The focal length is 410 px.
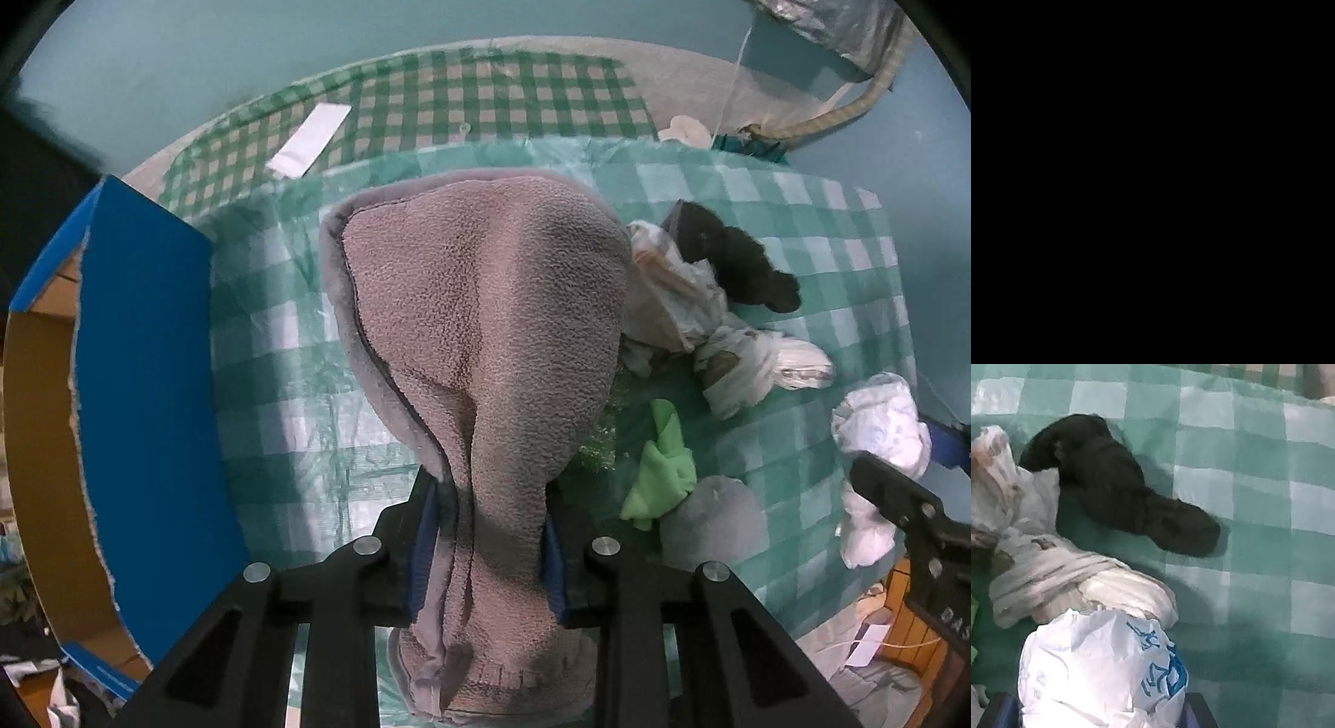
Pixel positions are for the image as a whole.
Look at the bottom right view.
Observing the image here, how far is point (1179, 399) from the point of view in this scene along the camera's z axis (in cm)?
25.2

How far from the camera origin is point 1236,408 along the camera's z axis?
25.1 centimetres

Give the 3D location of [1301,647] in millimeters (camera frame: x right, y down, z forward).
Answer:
(82, 52, 204)

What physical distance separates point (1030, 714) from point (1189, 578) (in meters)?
0.13

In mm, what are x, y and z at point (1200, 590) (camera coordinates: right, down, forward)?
(26, 23, 214)

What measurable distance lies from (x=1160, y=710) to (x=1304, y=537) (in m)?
0.16

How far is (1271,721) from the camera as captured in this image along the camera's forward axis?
0.19 metres

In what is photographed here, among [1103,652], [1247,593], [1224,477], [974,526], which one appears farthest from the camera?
[1224,477]

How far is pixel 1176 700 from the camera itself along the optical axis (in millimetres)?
107

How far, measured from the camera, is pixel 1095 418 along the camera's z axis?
0.22 m

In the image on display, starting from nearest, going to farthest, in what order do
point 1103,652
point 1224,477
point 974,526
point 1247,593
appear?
1. point 1103,652
2. point 974,526
3. point 1247,593
4. point 1224,477

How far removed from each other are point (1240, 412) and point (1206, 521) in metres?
0.09

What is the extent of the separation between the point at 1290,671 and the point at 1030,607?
13.8cm

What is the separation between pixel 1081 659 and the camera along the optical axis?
98 millimetres

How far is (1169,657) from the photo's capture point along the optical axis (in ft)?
0.37

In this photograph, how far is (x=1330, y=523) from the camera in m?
0.23

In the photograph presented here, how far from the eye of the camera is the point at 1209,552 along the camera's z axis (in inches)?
8.26

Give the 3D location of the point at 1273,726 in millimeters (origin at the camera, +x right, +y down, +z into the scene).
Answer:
(66, 91, 191)

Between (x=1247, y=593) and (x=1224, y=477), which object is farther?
(x=1224, y=477)

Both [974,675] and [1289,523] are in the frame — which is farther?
[1289,523]

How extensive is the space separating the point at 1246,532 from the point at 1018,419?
0.16m

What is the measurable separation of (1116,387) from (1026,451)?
3.26 inches
